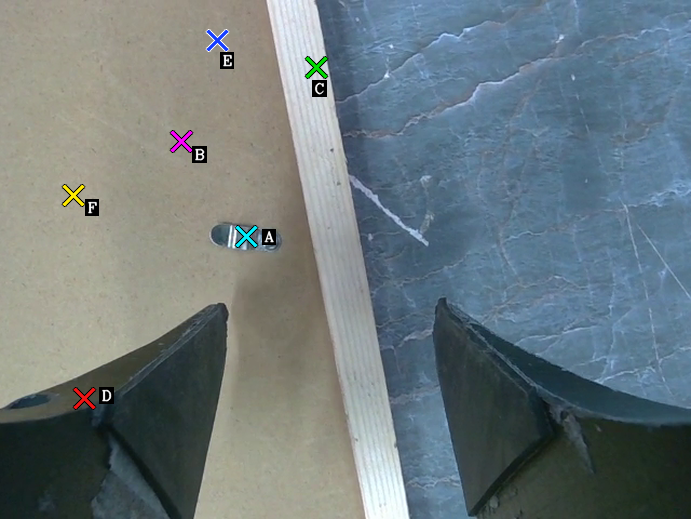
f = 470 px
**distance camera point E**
15.7 cm.

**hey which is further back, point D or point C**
Point C.

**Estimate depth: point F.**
15.9 cm.

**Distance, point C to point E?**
3.9 cm.

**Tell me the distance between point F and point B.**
4.2 cm.

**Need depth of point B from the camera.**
16.0 cm.

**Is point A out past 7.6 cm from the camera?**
Yes.

